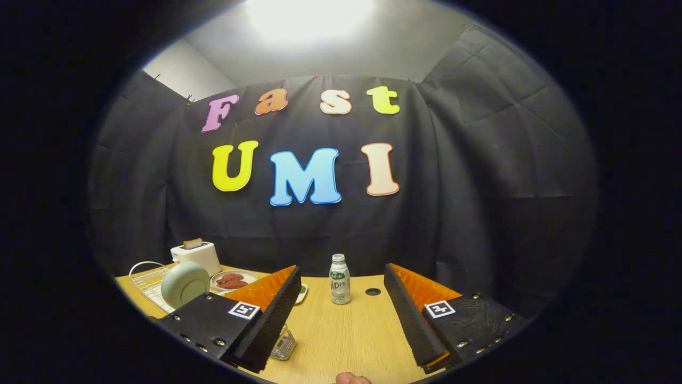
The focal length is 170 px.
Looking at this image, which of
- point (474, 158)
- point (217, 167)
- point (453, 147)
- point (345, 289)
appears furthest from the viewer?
point (217, 167)

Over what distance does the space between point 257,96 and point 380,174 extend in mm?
935

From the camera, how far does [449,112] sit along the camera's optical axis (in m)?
0.667

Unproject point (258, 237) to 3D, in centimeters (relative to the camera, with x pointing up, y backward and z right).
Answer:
(-21.5, -75.9, -42.4)

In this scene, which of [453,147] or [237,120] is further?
[237,120]

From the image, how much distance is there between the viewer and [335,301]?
1.466 ft

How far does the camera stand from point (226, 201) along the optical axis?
0.751 m

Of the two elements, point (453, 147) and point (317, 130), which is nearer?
point (453, 147)

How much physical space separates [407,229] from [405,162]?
37.6cm

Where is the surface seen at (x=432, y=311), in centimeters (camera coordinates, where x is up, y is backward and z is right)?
(-6.5, -6.2, 4.4)

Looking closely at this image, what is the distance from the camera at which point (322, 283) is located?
0.618 metres

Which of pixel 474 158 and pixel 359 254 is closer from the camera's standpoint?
pixel 474 158

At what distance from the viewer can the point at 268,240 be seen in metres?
0.764

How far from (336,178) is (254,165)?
424mm

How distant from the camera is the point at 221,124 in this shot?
766 mm

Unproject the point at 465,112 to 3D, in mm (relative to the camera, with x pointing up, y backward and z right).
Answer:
(466, -578, 564)

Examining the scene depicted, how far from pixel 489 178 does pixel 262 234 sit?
3.413ft

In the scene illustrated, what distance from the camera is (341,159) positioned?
81.4 centimetres

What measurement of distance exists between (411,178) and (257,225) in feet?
2.618

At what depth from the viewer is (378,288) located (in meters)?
0.558

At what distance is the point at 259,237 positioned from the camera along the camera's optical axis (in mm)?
760

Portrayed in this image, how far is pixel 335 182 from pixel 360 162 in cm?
15.9

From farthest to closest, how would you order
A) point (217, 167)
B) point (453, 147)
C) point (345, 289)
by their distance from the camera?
1. point (217, 167)
2. point (453, 147)
3. point (345, 289)
